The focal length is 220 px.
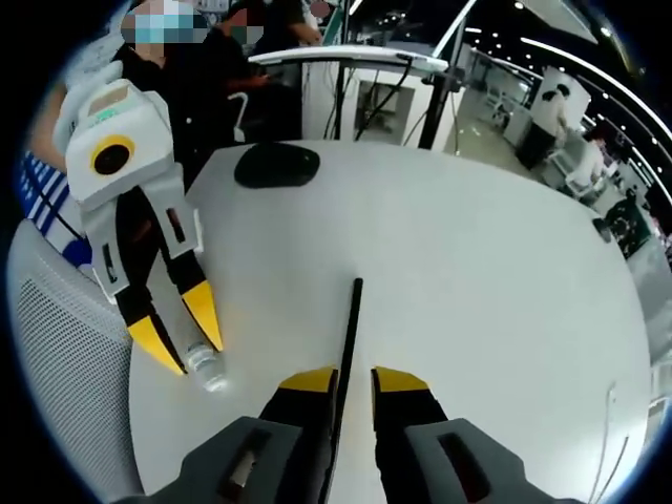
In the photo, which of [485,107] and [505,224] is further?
[485,107]

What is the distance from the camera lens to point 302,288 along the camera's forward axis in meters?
0.17

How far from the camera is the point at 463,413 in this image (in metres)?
0.12

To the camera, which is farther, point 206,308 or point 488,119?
point 488,119

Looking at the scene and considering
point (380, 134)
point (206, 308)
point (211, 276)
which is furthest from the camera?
point (380, 134)

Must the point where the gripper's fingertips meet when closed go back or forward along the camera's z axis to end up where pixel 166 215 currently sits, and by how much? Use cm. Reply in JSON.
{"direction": "back", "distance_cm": 1.9}

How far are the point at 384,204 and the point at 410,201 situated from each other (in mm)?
32

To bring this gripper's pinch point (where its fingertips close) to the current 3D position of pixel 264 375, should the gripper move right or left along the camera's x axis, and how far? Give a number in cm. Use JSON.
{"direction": "left", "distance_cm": 5.9}

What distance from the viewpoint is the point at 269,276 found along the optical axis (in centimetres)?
16.9

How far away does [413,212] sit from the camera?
223 mm

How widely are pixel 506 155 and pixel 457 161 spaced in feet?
9.56

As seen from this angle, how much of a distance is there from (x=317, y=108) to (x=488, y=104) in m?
3.75

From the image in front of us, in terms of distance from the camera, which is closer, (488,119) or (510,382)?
(510,382)

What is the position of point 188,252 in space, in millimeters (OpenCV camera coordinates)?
(-101, -5, 117)

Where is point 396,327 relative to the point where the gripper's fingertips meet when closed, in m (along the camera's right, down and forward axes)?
(0.033, -0.013, 0.030)

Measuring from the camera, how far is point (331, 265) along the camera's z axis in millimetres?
180

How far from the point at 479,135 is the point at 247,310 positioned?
11.149 ft

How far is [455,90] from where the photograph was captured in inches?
11.95

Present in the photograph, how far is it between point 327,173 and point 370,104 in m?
2.28

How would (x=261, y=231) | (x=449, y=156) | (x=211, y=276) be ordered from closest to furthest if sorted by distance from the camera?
1. (x=211, y=276)
2. (x=261, y=231)
3. (x=449, y=156)

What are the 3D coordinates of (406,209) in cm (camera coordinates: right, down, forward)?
(6.4, -5.4, 22.5)

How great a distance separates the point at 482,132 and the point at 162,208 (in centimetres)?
366.4

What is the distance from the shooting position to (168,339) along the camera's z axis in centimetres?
10.7

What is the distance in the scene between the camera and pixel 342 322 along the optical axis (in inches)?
6.09

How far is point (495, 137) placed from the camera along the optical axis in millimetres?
2473

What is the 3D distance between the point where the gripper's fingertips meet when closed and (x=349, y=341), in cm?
2.0

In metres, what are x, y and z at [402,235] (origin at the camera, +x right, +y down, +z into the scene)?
(0.053, -0.024, 0.204)
